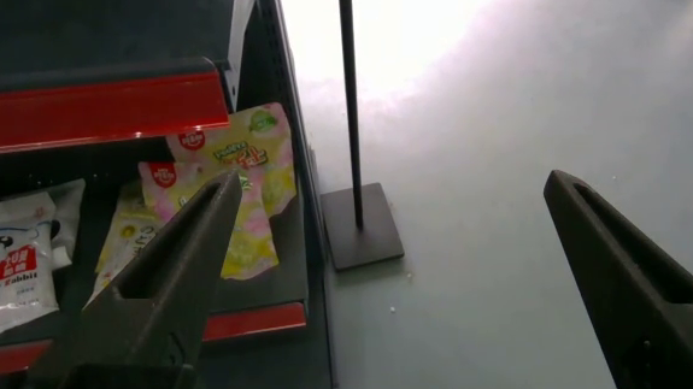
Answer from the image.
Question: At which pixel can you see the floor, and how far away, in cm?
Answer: (518, 113), 140.4 cm

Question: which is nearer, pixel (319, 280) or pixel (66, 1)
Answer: pixel (66, 1)

